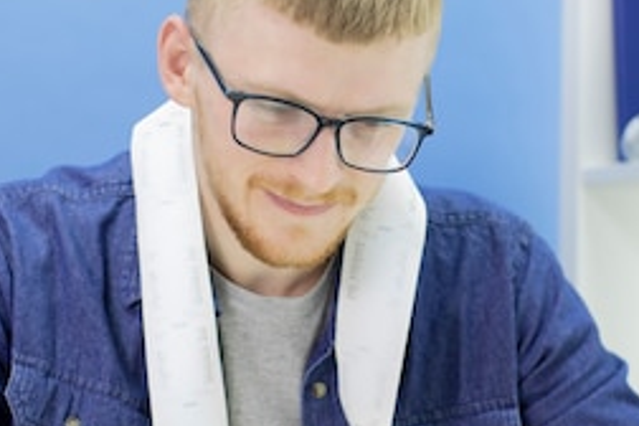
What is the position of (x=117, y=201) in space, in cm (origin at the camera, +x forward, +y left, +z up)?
(195, 21, 1)

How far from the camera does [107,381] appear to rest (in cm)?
187

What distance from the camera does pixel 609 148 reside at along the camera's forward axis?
2.67 meters

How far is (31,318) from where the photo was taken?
6.02ft

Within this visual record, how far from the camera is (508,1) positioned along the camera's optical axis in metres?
2.88

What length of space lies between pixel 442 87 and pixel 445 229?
0.79 m

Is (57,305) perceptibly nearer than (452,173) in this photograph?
Yes

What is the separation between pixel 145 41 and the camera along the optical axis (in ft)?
8.59

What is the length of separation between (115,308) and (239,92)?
310 mm

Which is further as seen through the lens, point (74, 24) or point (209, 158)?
point (74, 24)

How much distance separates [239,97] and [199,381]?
303mm

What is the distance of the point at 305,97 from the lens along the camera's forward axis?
168cm

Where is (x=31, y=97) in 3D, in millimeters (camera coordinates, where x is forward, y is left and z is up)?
(2550, 388, 156)

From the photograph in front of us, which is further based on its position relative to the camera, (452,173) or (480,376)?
(452,173)

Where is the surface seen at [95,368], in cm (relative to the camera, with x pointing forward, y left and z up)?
(186, 22, -15)

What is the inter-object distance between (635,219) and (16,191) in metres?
1.06

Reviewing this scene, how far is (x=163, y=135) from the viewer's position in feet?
6.43

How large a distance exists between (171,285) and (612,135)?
100 centimetres

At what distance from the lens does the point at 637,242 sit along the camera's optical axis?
2.67 meters

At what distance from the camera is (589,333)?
201 cm

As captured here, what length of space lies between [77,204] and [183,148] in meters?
0.12
